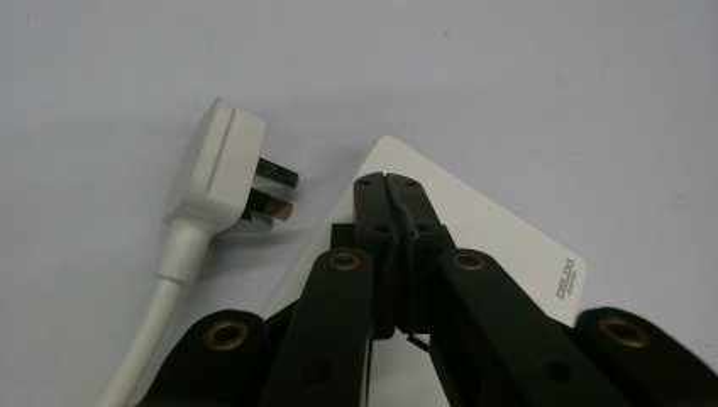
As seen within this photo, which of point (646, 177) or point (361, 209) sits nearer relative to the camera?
point (361, 209)

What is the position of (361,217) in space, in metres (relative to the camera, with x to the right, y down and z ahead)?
(0.001, 0.003, 0.086)

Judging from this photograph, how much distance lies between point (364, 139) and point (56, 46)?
0.121m

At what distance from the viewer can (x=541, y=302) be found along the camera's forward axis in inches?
4.59

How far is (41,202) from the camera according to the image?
117 mm

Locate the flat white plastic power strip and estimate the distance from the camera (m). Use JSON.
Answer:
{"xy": [508, 246], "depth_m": 0.121}

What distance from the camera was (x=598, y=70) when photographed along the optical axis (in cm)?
19.8

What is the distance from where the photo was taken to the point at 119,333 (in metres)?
0.110

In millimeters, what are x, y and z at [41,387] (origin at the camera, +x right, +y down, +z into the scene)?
(-88, 51, 102)

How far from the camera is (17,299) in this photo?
0.107m

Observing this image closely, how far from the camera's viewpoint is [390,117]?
6.24 inches

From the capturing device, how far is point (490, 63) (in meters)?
0.183

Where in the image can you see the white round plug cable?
(148, 338)

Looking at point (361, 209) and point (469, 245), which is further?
point (469, 245)

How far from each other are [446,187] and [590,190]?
0.088m

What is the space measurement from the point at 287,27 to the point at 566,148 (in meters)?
0.141

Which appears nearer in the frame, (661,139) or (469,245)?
(469,245)

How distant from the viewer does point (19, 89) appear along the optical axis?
12.8cm
